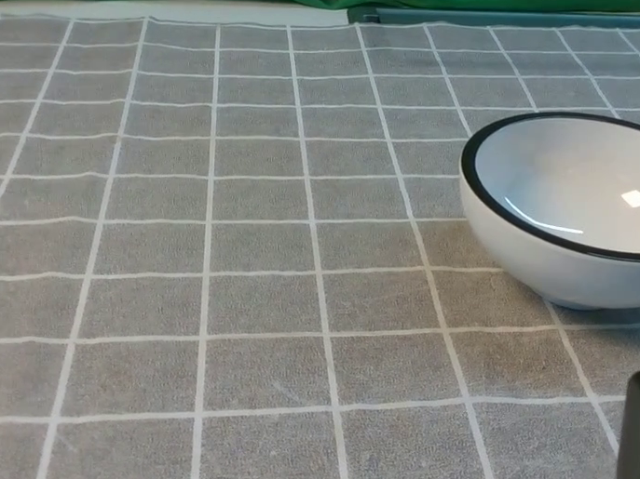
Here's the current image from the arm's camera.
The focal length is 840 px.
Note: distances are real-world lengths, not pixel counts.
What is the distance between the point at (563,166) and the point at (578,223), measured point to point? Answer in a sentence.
The point at (578,223) lies at a distance from the point at (563,166) of about 2.8 cm.
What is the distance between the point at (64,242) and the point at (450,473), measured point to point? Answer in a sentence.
The point at (450,473) lies at a distance from the point at (64,242) of about 20.2 cm.
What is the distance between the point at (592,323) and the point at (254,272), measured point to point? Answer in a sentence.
The point at (254,272) lies at a distance from the point at (592,323) of about 14.7 cm.
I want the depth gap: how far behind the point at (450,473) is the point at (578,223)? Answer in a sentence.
The depth of the point at (578,223) minus the depth of the point at (450,473) comes out to 8.1 cm.
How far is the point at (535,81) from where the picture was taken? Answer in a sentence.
The distance from the camera to the point at (535,81) is 52.9 cm.
